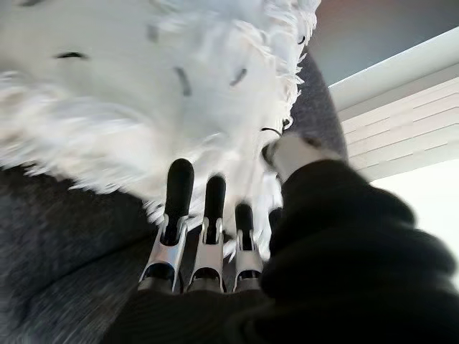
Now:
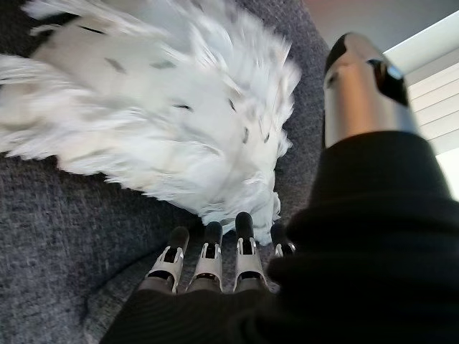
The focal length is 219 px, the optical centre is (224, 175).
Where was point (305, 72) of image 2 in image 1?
hidden
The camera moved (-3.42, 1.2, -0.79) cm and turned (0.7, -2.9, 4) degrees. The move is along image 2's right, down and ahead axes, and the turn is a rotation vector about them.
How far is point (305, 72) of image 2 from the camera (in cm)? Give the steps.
Match in image 1: hidden, so can't triangulate
Depth: about 59.7 cm
